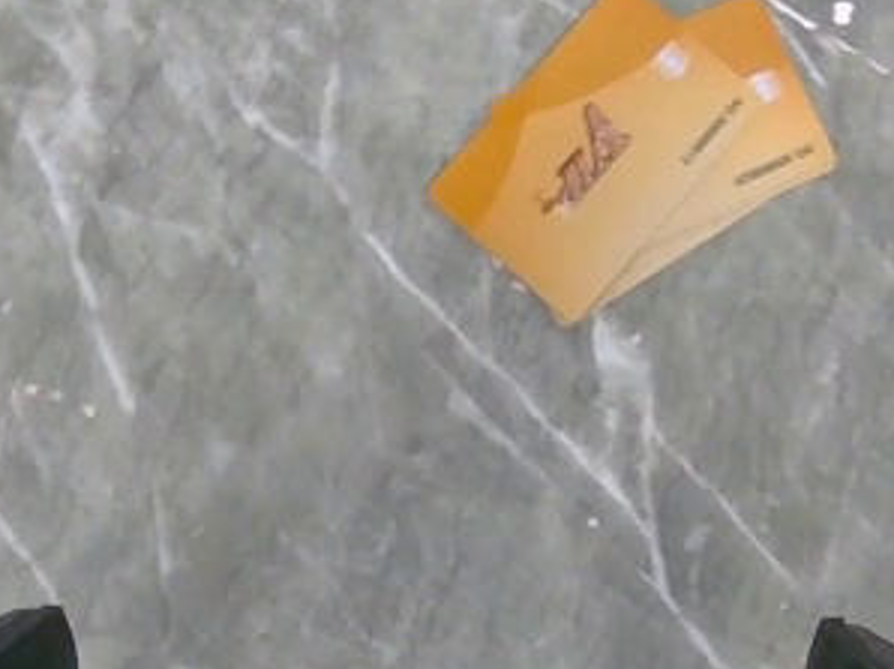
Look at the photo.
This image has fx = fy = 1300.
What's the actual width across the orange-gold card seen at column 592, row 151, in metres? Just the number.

0.054

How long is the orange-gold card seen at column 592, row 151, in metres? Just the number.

0.084

